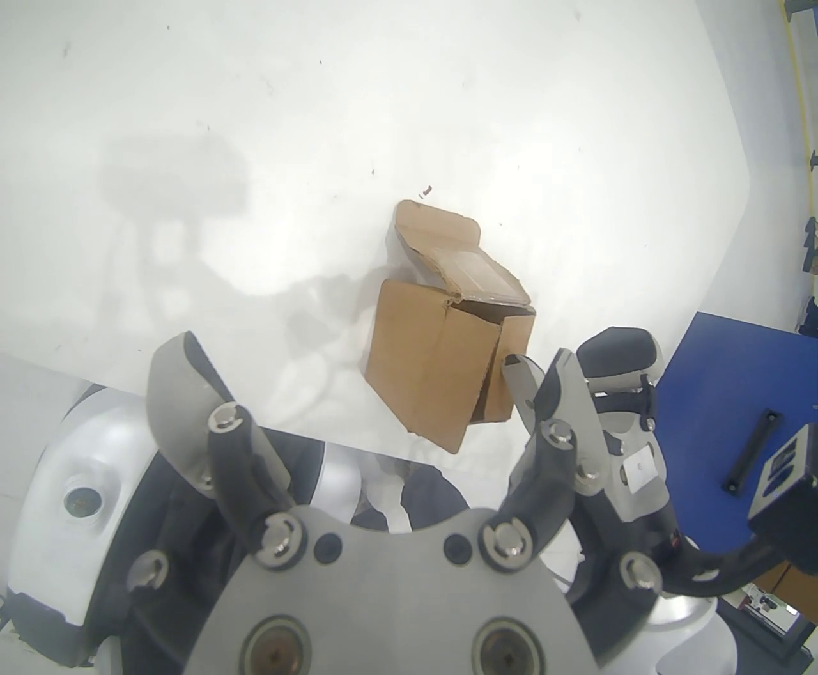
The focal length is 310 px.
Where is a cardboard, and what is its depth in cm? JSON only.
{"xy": [441, 345], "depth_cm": 17.8}
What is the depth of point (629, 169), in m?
0.311
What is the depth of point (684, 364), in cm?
49.3
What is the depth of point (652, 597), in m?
0.060
